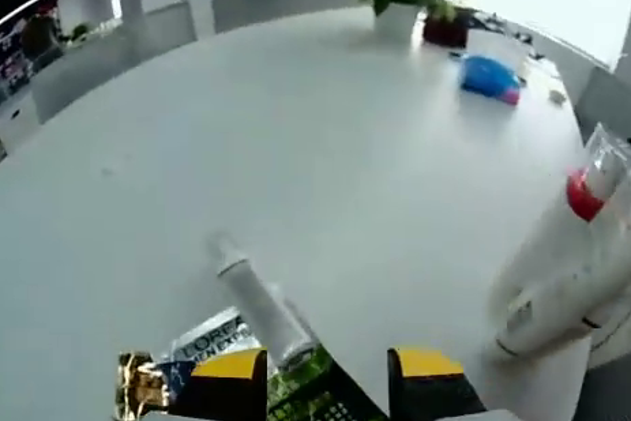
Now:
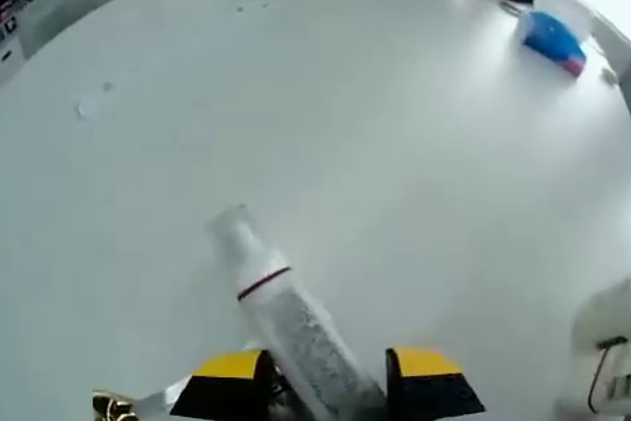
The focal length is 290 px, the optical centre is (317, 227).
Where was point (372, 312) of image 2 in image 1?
[314, 287]
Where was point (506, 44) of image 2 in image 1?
[451, 88]
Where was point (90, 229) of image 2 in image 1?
[125, 248]
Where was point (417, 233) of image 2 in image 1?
[347, 238]
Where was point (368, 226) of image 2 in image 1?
[312, 236]
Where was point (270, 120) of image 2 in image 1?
[250, 175]
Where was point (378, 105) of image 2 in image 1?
[325, 159]
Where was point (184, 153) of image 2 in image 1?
[192, 199]
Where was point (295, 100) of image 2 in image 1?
[267, 161]
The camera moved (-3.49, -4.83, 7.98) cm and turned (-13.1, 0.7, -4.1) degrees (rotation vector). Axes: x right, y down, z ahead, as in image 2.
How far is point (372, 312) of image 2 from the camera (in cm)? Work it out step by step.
Match in image 1: (314, 287)
Lens distortion: small
Corrected for the turn = (314, 287) rotated by (13.1, -0.7, 4.1) degrees = (309, 219)
Shift in y = 219 - 312 = -93 px
Pixels from centre = 219 - 227 = -8 px
Depth = (focal length * move down - pixels from centre * move ahead) / shift = (290 * (-4.83) - (-8) * 7.98) / (-93) = (-1400.7 - (-63.84)) / (-93) = -1336.86 / (-93) = 14.4 cm
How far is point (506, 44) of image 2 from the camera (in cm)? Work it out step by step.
Match in image 1: (451, 88)
Lens distortion: too large to triangulate
Depth by eye ≈ 31.0 cm
